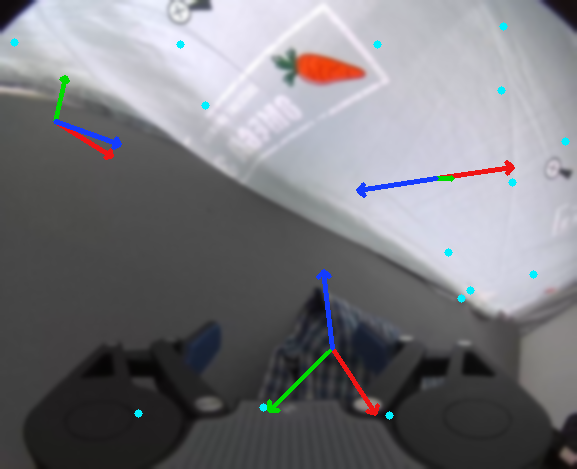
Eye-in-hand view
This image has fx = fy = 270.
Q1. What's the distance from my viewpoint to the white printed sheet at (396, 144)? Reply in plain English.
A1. Around 21.7 cm.

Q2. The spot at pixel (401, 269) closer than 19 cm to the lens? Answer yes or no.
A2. No.

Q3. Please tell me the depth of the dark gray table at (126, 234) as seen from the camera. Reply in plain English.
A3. Roughly 18.5 cm.

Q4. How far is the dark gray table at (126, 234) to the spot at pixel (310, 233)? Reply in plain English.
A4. About 20.3 cm apart.

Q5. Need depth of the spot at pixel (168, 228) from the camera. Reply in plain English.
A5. I'd estimate 21.1 cm.

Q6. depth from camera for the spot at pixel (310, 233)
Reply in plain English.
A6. 31.7 cm from the camera.

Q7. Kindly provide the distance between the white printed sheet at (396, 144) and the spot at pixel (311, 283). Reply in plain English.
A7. Roughly 16.3 cm in a straight line.

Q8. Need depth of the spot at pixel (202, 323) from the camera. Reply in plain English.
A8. 18.9 cm or so.

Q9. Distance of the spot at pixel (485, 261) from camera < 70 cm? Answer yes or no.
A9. Yes.

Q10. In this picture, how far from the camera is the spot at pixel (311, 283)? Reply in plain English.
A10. 27.6 cm.

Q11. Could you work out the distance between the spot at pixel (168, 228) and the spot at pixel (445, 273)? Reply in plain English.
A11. Estimated: 43.6 cm.

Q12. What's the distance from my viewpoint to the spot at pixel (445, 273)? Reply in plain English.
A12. Approximately 41.9 cm.

